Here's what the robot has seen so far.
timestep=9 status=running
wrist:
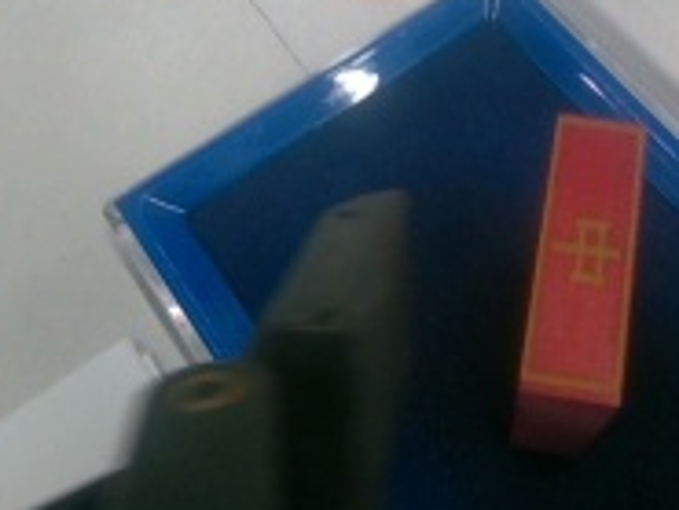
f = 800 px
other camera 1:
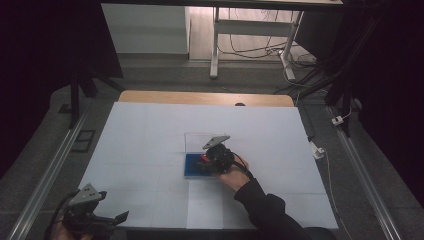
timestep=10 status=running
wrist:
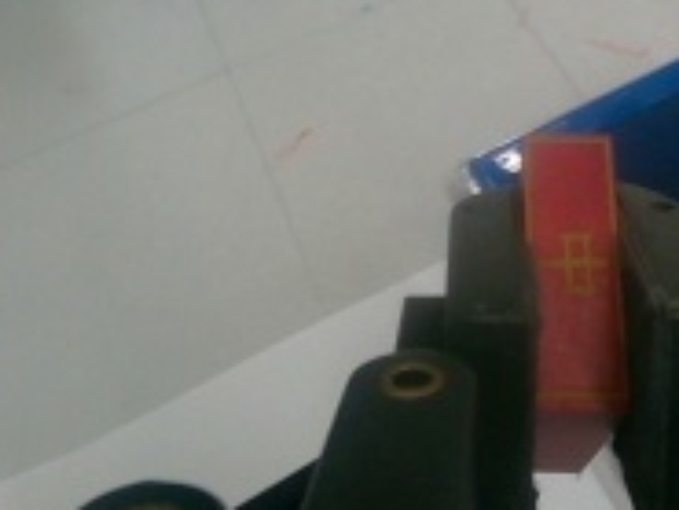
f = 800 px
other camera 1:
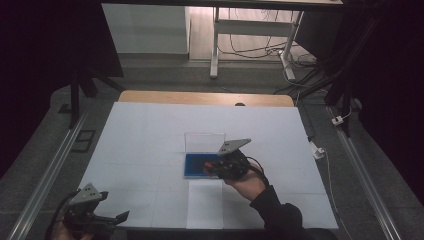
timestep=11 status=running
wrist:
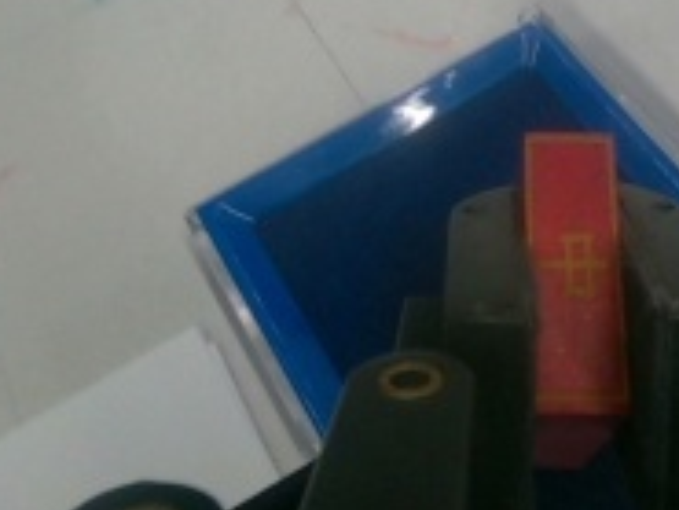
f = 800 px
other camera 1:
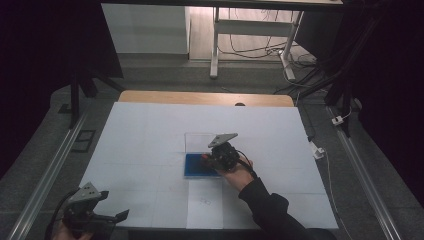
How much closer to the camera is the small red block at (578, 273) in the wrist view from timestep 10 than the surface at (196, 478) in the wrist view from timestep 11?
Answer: 6.8 cm.
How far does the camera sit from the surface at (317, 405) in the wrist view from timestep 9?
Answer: Approximately 7.2 cm.
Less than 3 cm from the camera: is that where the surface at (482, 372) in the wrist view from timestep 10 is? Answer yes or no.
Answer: No.
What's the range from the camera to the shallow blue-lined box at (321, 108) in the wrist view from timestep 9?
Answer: Approximately 14.3 cm.
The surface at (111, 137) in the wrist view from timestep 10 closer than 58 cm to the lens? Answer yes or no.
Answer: Yes.
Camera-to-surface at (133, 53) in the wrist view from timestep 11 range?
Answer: Approximately 20.8 cm.
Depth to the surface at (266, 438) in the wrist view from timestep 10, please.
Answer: Approximately 20.1 cm.
